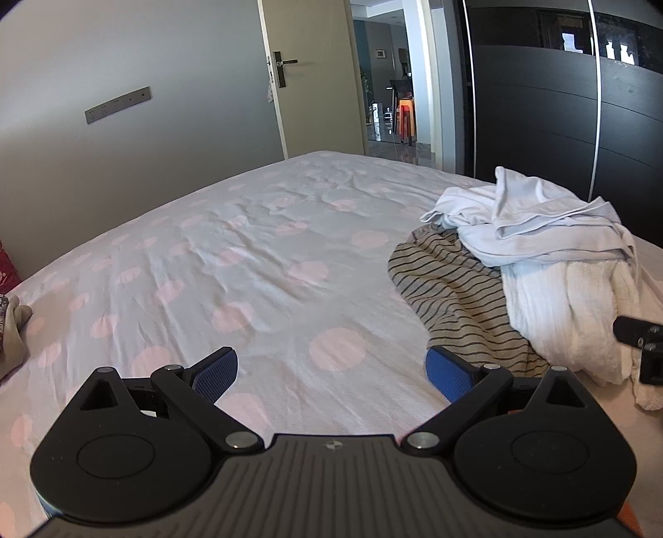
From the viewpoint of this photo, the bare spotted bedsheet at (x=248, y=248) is 62 centimeters away.
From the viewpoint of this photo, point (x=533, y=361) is 27 centimeters away.
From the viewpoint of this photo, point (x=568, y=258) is 26 centimeters away.
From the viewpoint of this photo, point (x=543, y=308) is 26 centimeters away.
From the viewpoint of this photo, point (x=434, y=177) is 86 centimeters away.
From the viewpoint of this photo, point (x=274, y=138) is 190 centimeters away.
